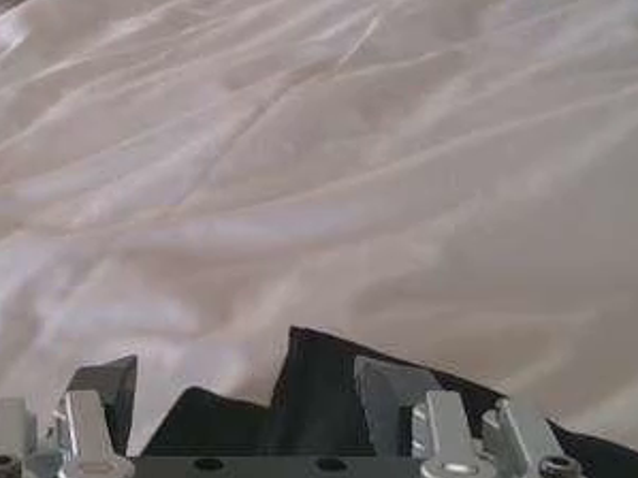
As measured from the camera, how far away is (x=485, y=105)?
0.589m

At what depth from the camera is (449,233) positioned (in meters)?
0.462

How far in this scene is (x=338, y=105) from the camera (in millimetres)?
617

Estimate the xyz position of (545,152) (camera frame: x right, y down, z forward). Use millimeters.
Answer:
(133, -52, 518)

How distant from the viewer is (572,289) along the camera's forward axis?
42.1cm

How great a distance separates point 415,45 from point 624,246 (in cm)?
32.3

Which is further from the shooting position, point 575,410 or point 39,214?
point 39,214

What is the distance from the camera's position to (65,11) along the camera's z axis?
92.7 centimetres

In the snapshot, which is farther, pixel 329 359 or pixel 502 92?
pixel 502 92

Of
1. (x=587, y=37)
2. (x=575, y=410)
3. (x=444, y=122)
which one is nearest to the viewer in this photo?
(x=575, y=410)

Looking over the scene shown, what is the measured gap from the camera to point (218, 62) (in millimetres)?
729

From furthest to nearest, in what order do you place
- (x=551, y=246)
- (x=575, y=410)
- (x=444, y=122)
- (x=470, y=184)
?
1. (x=444, y=122)
2. (x=470, y=184)
3. (x=551, y=246)
4. (x=575, y=410)

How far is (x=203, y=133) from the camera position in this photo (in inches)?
23.51

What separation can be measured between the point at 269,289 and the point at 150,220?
4.31 inches

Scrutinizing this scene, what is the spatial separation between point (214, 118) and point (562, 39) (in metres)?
0.284

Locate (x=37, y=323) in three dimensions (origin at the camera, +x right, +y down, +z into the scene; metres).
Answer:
(-0.147, 0.044, 0.424)

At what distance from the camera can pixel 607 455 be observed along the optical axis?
12.75 inches

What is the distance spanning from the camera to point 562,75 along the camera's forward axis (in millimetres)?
615

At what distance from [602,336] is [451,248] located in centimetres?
9.0

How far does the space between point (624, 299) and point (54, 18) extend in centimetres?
71.7

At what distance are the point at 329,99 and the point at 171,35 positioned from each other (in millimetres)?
269

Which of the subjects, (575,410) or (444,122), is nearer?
(575,410)

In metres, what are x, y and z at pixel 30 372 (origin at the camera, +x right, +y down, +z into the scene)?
(-0.138, 0.064, 0.391)
